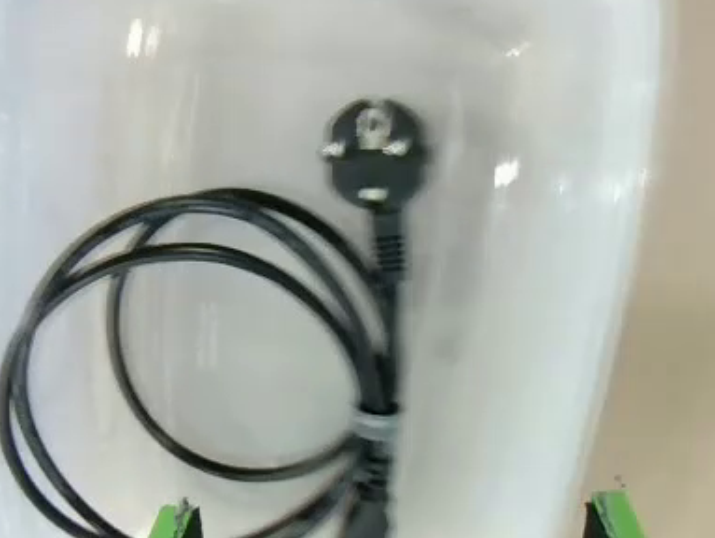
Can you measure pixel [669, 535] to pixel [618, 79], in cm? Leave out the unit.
24.0

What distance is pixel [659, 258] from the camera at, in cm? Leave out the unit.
26.4

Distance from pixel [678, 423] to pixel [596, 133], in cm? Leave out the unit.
18.0

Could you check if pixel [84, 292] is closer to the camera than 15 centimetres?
no

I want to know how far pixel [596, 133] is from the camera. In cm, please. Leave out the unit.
15.6

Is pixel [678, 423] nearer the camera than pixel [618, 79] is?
no

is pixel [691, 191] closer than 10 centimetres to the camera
no

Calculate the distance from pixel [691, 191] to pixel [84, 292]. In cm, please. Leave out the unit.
26.1

